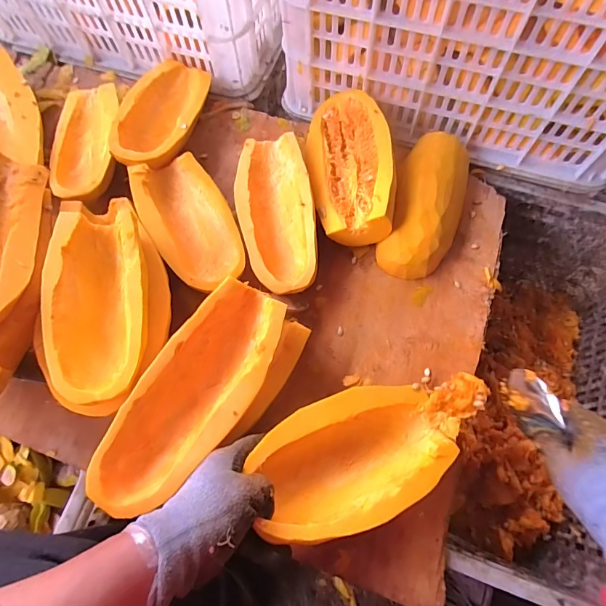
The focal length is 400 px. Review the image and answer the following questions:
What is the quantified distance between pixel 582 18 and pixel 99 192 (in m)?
0.598

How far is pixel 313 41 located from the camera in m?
0.535

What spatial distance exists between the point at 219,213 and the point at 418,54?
32.2 centimetres

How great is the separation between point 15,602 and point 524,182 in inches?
28.15

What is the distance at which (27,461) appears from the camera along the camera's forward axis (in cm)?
54.3

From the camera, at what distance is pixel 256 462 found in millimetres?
364

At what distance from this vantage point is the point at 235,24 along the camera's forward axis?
1.868ft

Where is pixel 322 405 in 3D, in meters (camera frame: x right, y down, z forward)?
(0.019, 0.103, 0.405)

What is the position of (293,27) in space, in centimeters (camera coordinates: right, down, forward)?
(-1.2, -35.5, 52.2)

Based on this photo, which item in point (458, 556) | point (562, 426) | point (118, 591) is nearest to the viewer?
point (118, 591)

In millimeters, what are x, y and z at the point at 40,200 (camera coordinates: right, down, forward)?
(-311, -121, 479)

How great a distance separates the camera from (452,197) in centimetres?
53.8

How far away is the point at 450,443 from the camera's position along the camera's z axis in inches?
17.06

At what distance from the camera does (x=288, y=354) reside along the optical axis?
0.455m

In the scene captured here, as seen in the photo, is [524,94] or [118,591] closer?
[118,591]

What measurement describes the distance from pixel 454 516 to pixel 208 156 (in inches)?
25.85

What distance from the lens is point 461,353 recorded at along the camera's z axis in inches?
19.85

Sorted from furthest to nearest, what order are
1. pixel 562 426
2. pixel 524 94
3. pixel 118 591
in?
pixel 524 94 > pixel 562 426 > pixel 118 591

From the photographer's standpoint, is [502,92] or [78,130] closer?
[502,92]

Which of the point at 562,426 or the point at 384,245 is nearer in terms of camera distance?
the point at 562,426

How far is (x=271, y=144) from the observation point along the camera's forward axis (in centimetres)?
58.3

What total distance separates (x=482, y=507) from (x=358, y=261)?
1.343 feet

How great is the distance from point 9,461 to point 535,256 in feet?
2.876
